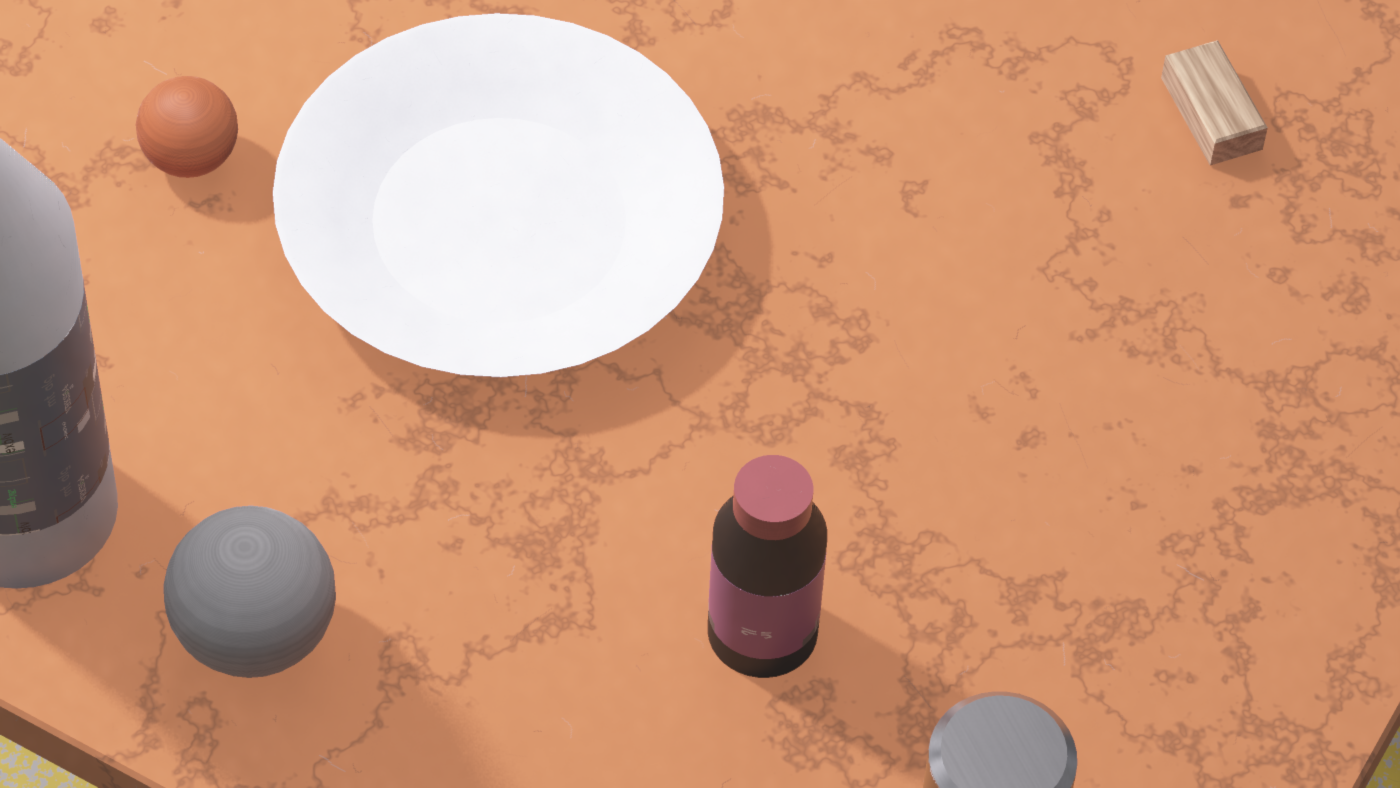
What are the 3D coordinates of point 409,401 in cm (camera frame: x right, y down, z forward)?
(-11.9, 0.3, 175.6)

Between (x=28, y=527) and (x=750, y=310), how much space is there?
1.045 ft

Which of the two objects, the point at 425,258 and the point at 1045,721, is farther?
the point at 425,258

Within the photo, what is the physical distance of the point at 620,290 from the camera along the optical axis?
1.779 metres

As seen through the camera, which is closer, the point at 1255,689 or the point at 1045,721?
the point at 1045,721

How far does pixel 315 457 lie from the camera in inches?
68.49

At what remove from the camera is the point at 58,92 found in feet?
6.034

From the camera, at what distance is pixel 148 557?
5.614 ft

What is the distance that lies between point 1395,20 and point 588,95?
14.11 inches

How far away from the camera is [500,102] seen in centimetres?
183.4

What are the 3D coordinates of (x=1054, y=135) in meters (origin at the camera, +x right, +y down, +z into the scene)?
(0.152, -0.111, 1.841)

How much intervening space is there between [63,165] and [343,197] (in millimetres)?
122

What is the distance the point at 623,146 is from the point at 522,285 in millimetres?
81

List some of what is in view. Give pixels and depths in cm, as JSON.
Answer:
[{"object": "block", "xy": [1214, 102], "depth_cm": 183.1}]

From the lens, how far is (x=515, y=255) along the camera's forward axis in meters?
1.793

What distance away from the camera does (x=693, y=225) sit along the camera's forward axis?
1.786 m

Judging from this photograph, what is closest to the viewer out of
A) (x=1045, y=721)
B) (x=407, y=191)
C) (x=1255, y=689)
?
(x=1045, y=721)

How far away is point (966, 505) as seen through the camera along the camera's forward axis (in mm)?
1736
